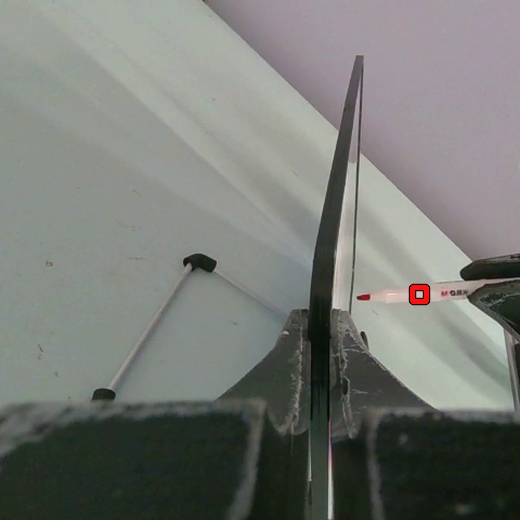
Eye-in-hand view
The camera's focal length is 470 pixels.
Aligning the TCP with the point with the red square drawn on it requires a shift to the right.
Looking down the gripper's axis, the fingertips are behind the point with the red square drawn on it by 2.7 in.
